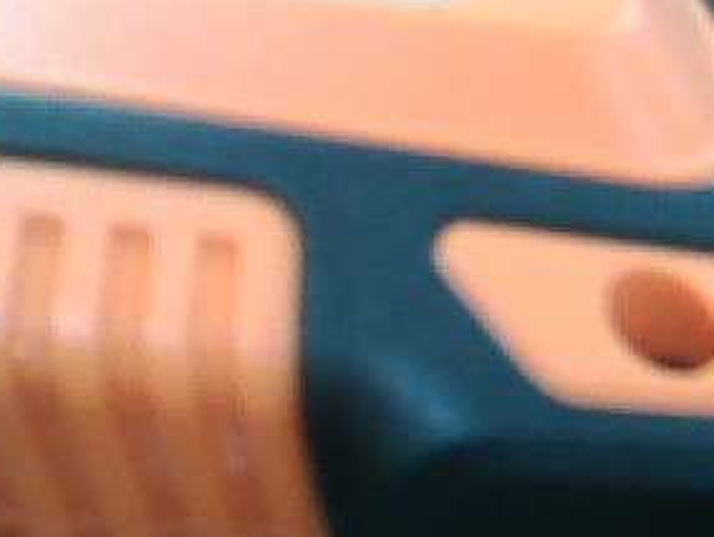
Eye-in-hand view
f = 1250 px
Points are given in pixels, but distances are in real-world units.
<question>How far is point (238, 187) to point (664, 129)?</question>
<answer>2.3 centimeters</answer>
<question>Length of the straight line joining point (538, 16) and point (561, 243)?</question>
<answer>1.5 centimeters</answer>
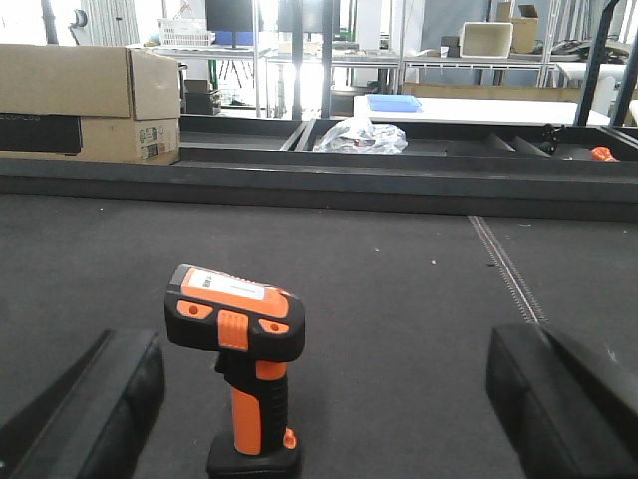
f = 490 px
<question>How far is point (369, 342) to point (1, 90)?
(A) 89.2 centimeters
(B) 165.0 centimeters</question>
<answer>A</answer>
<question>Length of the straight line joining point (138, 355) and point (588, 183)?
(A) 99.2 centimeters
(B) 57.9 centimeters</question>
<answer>A</answer>
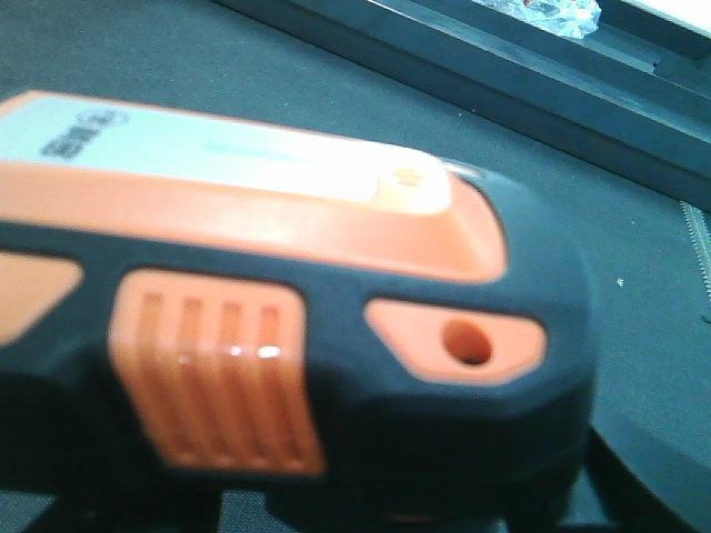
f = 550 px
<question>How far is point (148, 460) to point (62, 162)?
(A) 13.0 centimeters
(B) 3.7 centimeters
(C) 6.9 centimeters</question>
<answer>B</answer>
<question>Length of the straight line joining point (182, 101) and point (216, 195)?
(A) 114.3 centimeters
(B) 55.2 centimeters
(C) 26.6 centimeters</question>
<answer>B</answer>
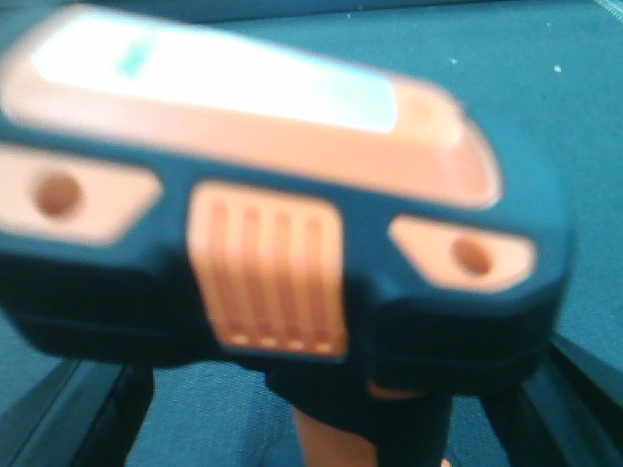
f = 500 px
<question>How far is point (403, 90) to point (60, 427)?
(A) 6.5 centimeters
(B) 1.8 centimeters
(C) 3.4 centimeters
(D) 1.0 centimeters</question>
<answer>A</answer>
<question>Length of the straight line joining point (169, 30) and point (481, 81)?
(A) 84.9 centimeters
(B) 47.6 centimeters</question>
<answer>B</answer>
